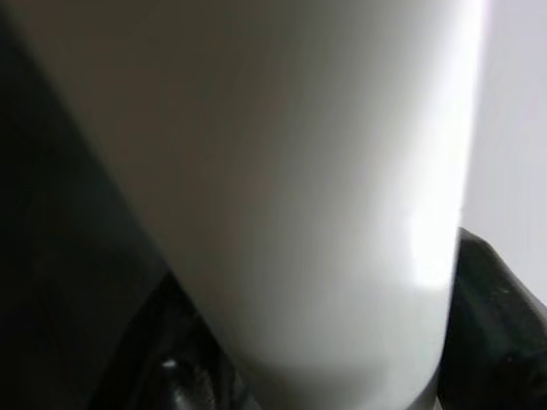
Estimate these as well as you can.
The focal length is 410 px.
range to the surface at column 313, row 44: 1.7in.
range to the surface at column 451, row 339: 2.4in.
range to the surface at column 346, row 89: 1.8in.
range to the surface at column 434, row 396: 2.7in.
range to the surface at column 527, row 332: 2.2in.
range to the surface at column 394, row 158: 2.0in.
